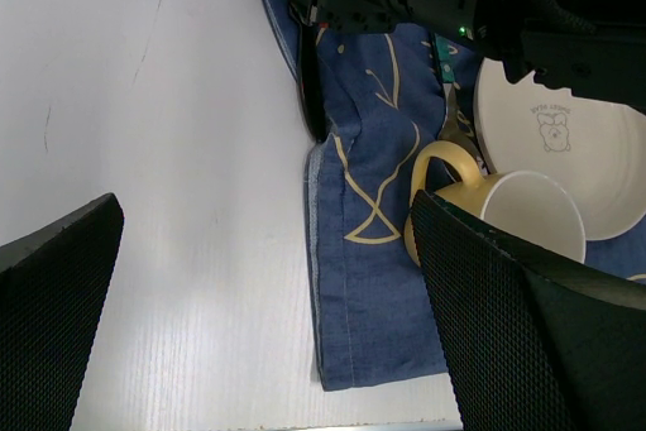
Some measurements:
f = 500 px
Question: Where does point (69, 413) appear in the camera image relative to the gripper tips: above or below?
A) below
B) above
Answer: A

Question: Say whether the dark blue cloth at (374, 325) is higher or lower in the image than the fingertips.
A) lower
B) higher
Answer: A

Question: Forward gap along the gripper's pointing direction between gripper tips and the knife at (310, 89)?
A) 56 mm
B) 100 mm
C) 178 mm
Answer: C

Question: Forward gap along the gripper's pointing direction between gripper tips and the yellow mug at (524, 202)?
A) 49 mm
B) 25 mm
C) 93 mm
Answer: C

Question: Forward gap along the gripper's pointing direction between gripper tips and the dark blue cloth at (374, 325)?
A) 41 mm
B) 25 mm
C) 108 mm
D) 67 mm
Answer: A

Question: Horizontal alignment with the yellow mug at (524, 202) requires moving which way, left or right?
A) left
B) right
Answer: B

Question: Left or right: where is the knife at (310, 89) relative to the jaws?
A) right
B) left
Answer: A

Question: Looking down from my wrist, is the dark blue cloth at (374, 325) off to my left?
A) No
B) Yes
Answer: A

